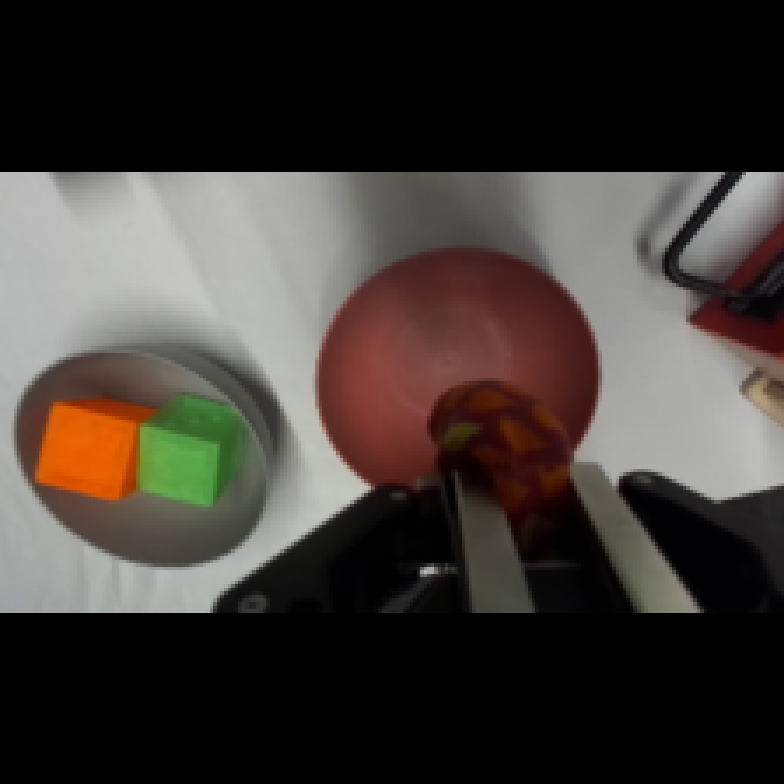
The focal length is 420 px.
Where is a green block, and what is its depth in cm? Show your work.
Pixel: (190, 449)
Edge pixels: (181, 498), (200, 402)
Size in the image = sqrt((200 - 181)^2 + (498 - 402)^2) = 98 px
True size ≈ 7.2 cm
Distance from the camera = focal length * true size / size in the image = 420 * 7.2 / 98 = 30.9 cm
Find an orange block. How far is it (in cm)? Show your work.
Pixel: (92, 446)
Edge pixels: (48, 436), (136, 456)
Size in the image = sqrt((136 - 48)^2 + (456 - 436)^2) = 90 px
True size ≈ 5.7 cm
Distance from the camera = focal length * true size / size in the image = 420 * 5.7 / 90 = 26.6 cm
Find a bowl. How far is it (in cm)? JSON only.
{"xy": [141, 530], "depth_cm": 34.3}
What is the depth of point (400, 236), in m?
0.287
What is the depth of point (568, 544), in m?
0.110
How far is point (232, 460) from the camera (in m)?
0.330
